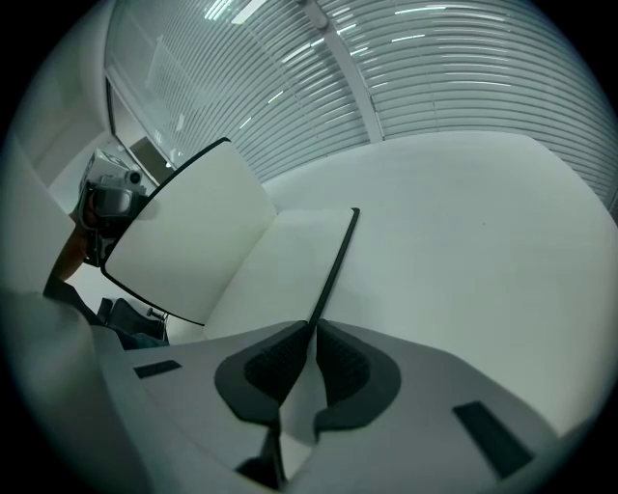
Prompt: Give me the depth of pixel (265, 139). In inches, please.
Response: ~17 in

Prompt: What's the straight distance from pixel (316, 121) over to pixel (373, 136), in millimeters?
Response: ~170 mm

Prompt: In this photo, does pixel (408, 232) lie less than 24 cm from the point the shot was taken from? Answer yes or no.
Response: yes

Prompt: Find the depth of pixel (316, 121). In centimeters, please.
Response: ~35 cm

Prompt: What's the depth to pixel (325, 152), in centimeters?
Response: ~41 cm

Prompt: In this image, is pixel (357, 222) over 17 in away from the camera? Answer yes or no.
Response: no

